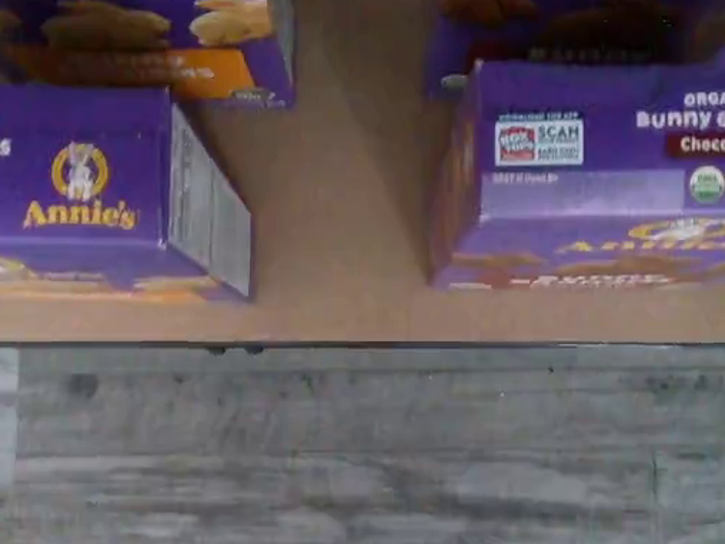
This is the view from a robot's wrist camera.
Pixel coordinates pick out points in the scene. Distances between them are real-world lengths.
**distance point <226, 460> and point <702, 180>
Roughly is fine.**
The estimated distance from point <702, 180> to point <226, 460> is 34 cm.

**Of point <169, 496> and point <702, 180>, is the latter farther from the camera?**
No.

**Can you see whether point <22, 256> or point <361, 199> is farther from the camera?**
As for point <22, 256> and point <361, 199>, the farther away is point <361, 199>.

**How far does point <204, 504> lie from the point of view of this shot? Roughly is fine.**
The estimated depth of point <204, 504> from the camera is 50 cm.

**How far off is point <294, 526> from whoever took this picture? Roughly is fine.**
The depth of point <294, 526> is 50 cm.

